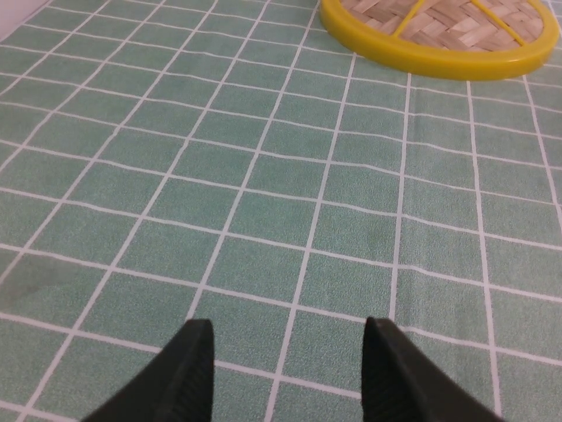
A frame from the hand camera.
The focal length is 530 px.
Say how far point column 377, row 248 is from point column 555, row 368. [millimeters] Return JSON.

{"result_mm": 104}

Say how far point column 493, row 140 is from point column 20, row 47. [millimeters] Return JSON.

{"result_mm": 378}

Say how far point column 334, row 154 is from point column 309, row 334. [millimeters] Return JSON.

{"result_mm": 147}

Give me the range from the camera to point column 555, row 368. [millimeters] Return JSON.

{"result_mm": 254}

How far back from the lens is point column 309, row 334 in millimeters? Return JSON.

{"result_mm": 255}

